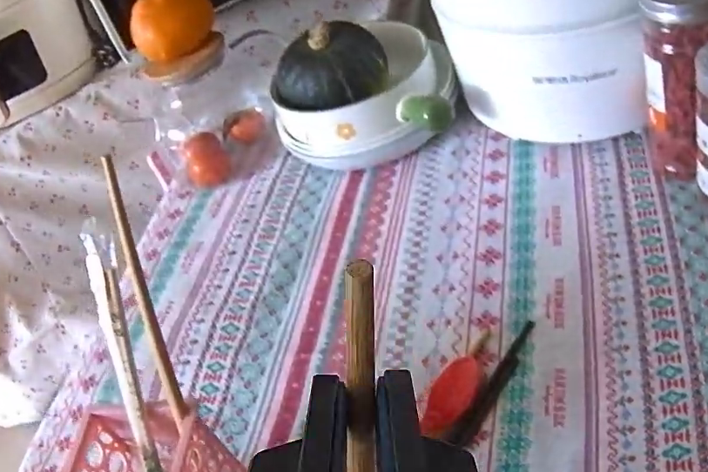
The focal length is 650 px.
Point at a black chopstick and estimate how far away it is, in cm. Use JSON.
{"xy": [496, 390], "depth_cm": 38.0}
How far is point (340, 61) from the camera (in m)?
0.554
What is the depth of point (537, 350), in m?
0.395
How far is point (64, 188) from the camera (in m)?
0.795
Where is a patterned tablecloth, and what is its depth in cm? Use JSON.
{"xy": [662, 327], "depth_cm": 37.4}
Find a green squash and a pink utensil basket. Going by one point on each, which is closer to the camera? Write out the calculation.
Green squash: at (348, 83), depth ≈ 55.3 cm
Pink utensil basket: at (133, 465), depth ≈ 33.5 cm
Compare the depths: 33.5 < 55.3
Answer: pink utensil basket
